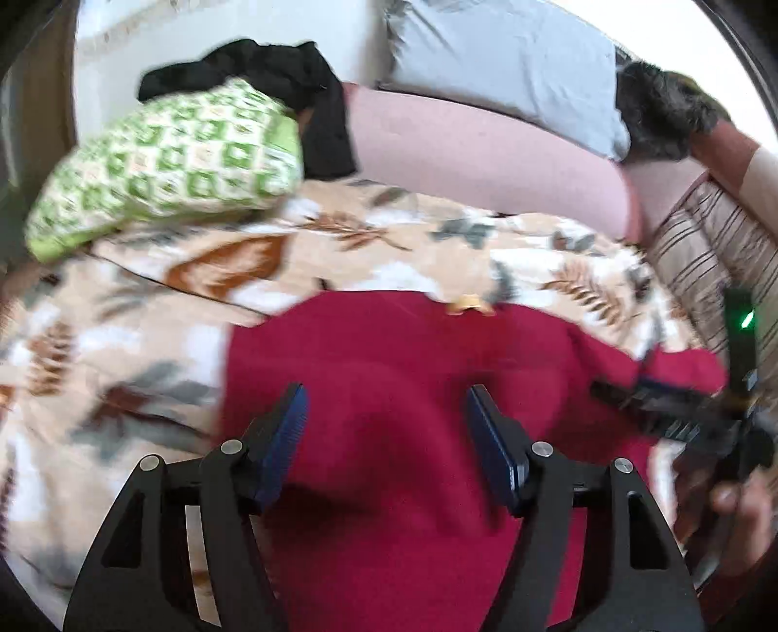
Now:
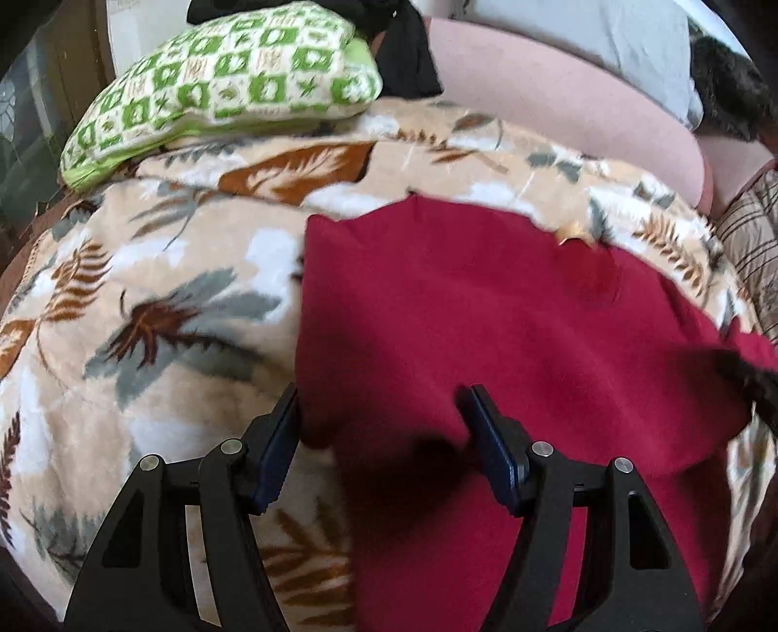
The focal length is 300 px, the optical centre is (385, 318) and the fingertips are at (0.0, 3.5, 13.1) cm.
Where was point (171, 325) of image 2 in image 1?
[133, 406]
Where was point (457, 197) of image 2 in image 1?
[360, 284]
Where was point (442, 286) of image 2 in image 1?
[341, 371]
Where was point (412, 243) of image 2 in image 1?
[312, 339]
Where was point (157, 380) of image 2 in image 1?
[127, 449]
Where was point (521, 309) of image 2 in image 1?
[413, 385]
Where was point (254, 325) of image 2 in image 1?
[195, 409]
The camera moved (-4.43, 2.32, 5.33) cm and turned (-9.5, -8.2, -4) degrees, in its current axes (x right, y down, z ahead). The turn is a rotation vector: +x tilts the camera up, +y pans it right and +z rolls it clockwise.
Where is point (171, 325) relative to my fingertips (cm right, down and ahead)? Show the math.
Same point in image 1: (133, 406)
Lens distortion: too large to triangulate
Depth by eye ≈ 16.0 cm
Right of the camera ≈ -14.0 cm
Down from the camera ≈ 0.5 cm
Offset = (right, down, depth) − fingertips = (-14.0, 0.5, 16.0) − (0.0, 3.5, 13.1) = (-14.0, -3.0, 2.9) cm
Between the fingers? no
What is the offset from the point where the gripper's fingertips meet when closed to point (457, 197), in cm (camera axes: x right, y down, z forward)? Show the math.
Same point in image 1: (360, 284)
Lens distortion: too large to triangulate
Depth by eye ≈ 27.5 cm
Right of the camera ≈ 7.1 cm
Down from the camera ≈ -12.0 cm
Offset = (right, down, depth) − fingertips = (7.1, -12.0, 27.5) − (0.0, 3.5, 13.1) = (7.1, -15.5, 14.4) cm
Between the fingers? no
